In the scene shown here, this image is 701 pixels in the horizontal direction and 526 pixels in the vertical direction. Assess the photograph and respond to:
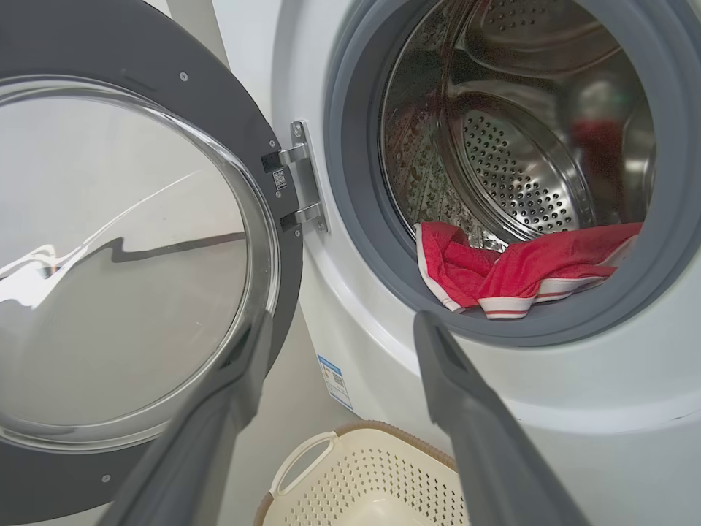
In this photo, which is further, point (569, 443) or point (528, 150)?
point (528, 150)

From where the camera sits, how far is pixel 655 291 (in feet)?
0.738

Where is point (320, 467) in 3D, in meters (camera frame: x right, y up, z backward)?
(-0.038, -0.259, -0.446)

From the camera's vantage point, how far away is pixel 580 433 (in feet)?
0.944

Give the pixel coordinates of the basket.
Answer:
[361,468]

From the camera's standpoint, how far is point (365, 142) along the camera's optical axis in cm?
39.0

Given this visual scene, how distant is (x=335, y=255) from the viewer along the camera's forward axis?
1.484 ft

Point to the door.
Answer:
(60, 242)

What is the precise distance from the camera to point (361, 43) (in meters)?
0.297

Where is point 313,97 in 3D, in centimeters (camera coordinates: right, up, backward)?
(-3.8, 17.3, -36.6)

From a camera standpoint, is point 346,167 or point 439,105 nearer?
point 346,167

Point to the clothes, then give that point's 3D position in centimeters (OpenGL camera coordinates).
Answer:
(521,270), at (16.7, -0.7, -35.3)

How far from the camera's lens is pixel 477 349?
356 mm

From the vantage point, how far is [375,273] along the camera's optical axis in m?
0.405

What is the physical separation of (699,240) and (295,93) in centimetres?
35.6

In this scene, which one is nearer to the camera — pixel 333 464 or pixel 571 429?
pixel 571 429

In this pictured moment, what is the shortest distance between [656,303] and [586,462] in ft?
0.498

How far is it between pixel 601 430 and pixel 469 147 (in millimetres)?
447

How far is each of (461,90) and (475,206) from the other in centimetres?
18.4

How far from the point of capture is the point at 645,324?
0.238m
